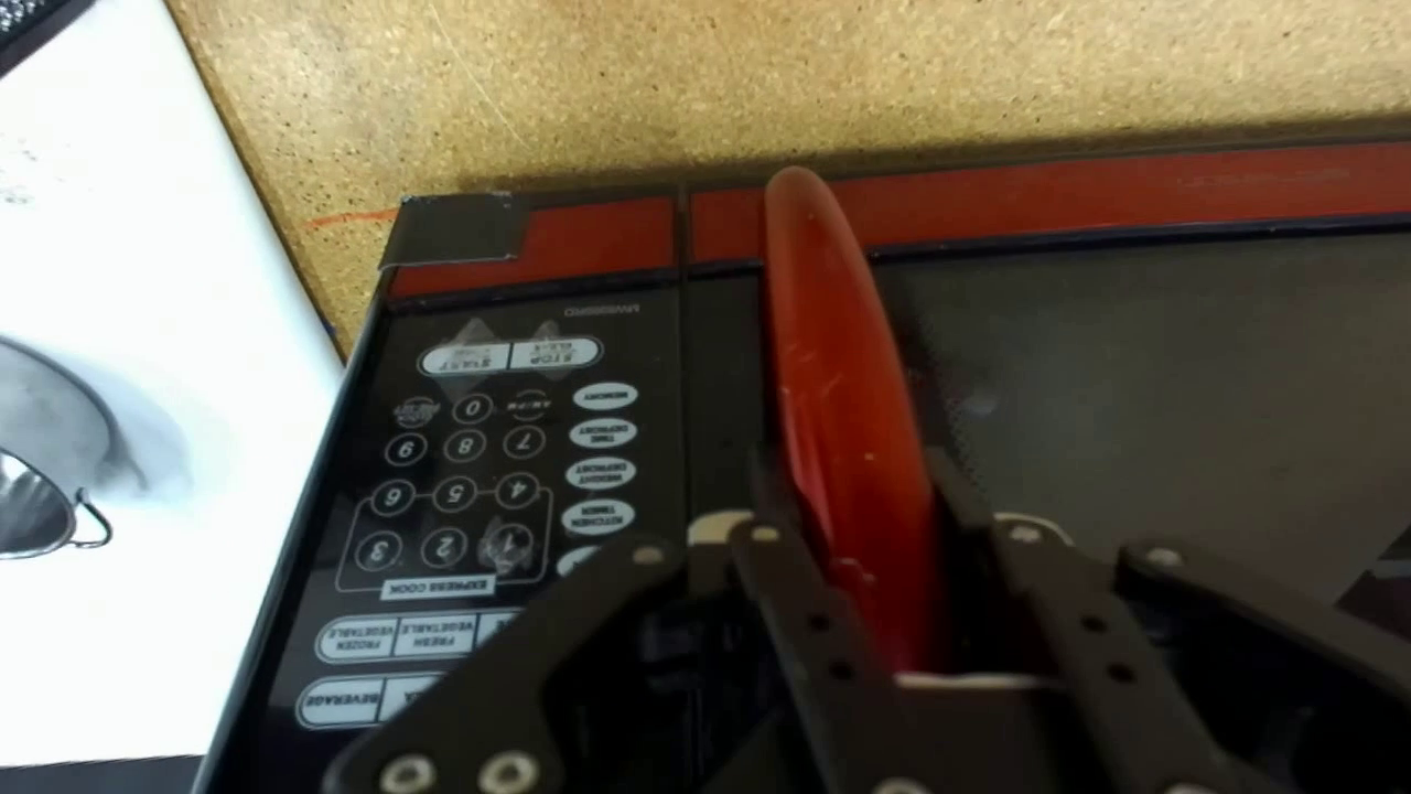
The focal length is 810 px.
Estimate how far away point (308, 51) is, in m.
0.27
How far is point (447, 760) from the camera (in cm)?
8.2
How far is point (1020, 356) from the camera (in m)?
0.23
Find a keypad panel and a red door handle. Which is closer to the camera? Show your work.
Keypad panel: pixel (474, 463), depth ≈ 20.6 cm
Red door handle: pixel (843, 409), depth ≈ 15.7 cm
Compare the depths: 15.7 < 20.6
Answer: red door handle
